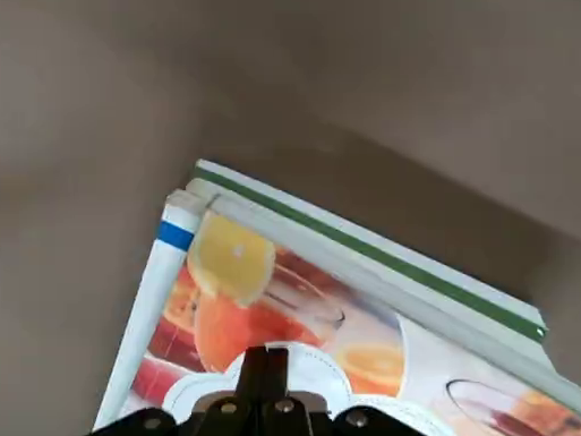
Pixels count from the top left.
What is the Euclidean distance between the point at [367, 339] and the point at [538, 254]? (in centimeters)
The distance is about 9.5 centimeters.
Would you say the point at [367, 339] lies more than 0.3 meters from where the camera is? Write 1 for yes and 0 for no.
0
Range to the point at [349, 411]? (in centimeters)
10.6 centimeters.
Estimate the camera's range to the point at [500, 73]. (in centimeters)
It's about 17.0 centimeters away.
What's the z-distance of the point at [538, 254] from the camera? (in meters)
The depth is 0.192 meters.
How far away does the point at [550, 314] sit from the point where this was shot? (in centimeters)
Estimated at 20.0 centimeters.
